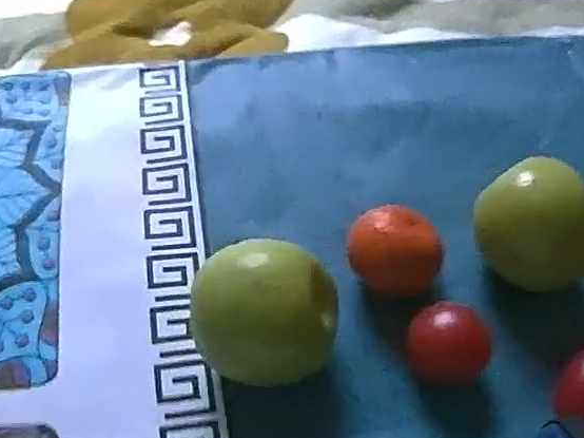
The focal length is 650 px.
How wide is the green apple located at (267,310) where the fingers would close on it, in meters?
0.048 meters
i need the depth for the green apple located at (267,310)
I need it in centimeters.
20.6 centimeters
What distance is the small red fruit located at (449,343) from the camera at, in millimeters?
222 millimeters
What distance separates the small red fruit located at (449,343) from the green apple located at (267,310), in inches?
2.7 inches
